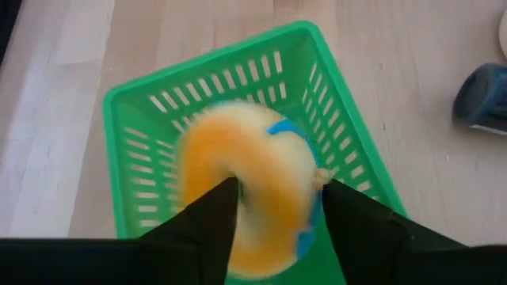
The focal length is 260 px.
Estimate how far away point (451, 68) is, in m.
0.170
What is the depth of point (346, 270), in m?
0.084
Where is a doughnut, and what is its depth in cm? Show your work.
Pixel: (242, 142)
Endpoints: (206, 113), (301, 256)
Size in pixels = sqrt((301 - 206)^2 + (256 - 113)^2) = 172 px
Actual size ≈ 7.2 cm
Distance = focal length * actual size / size in pixels = 260 * 7.2 / 172 = 10.9 cm
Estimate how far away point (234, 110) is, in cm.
10.8
